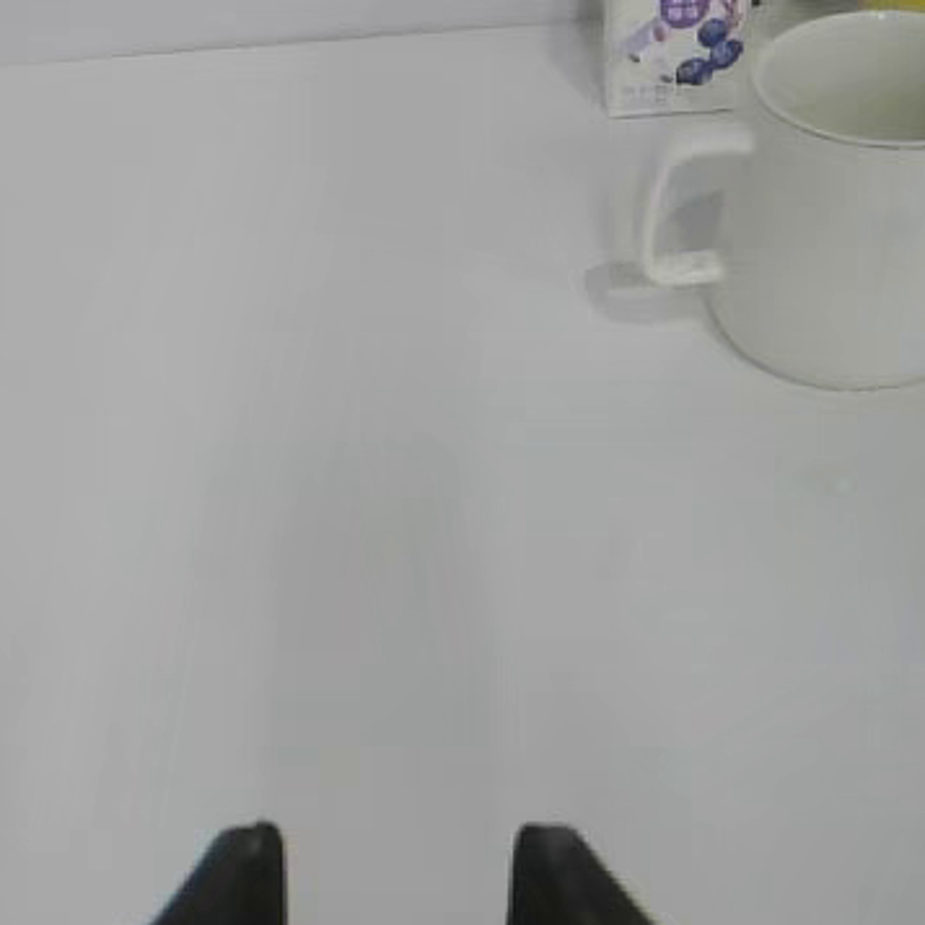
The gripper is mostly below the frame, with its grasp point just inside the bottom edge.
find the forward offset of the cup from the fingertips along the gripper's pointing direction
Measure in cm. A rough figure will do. Ignoring sideways offset, the cup is ahead of the fingertips along the approach axis by 27 cm.
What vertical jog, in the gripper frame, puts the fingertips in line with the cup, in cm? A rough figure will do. On the wrist cam picture, the cup is away from where the fingers aim, vertically, by 4 cm up.
